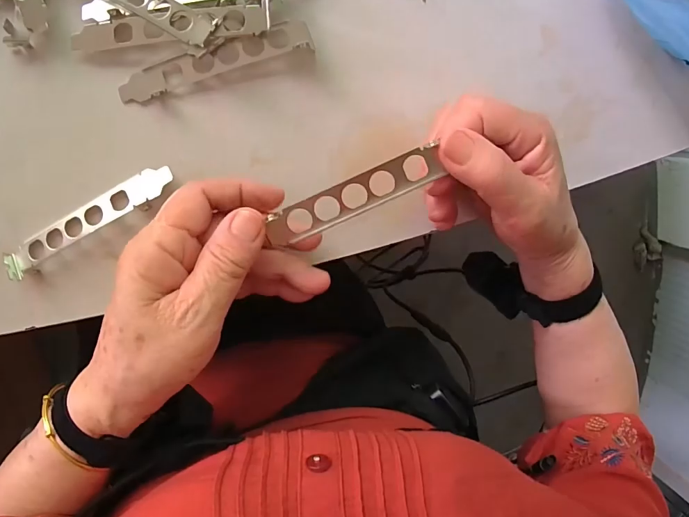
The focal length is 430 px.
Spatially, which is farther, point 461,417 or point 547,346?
point 461,417

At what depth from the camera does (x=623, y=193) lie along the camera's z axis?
50.93 inches

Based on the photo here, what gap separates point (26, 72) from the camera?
0.19m

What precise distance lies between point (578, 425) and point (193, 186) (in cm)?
33.6

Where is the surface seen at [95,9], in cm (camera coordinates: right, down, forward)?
(-14.1, -14.6, 18.7)

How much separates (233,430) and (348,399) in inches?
3.67

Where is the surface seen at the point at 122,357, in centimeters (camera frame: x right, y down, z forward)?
(-10.3, 5.0, 18.1)

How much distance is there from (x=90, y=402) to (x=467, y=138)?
0.776ft

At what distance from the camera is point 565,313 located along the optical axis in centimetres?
27.8

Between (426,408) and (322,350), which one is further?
(322,350)

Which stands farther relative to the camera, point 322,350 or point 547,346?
point 322,350

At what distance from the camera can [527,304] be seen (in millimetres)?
303

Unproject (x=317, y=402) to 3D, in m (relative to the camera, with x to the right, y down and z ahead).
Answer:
(-0.018, 0.113, 0.324)

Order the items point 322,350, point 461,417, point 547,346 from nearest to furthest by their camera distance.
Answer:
point 547,346, point 461,417, point 322,350

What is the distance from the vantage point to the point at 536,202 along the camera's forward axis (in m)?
0.21

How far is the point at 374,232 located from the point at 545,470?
233 mm

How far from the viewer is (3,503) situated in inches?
7.46

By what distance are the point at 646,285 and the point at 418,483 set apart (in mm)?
1671

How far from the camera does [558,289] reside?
265 millimetres

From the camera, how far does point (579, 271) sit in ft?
0.85

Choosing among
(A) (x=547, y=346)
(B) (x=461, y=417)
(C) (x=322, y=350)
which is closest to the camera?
(A) (x=547, y=346)

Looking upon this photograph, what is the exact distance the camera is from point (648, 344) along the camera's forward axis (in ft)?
4.80

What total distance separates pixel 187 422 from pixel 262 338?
0.427 feet
